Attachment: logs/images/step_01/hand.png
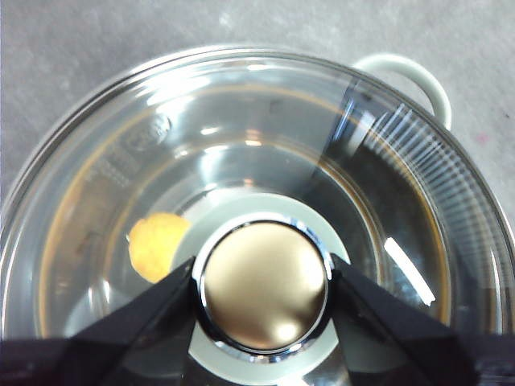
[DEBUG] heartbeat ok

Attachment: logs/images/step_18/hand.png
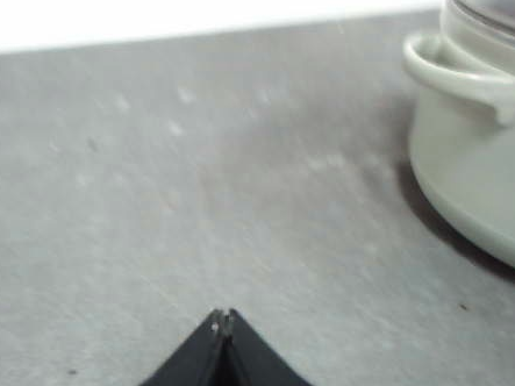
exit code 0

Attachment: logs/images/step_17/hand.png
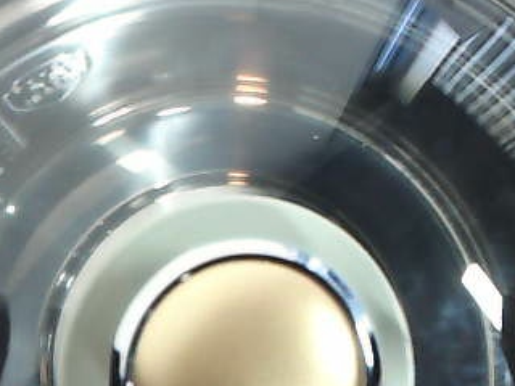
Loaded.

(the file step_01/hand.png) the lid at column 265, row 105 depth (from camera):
19.4 cm
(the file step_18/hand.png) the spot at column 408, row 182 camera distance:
40.9 cm
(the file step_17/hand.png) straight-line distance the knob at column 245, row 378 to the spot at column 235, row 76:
11.0 cm
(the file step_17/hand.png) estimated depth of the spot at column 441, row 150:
21.8 cm
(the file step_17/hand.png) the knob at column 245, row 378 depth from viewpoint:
13.0 cm
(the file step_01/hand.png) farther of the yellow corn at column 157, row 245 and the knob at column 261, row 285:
The yellow corn
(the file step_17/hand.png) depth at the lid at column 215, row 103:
21.9 cm
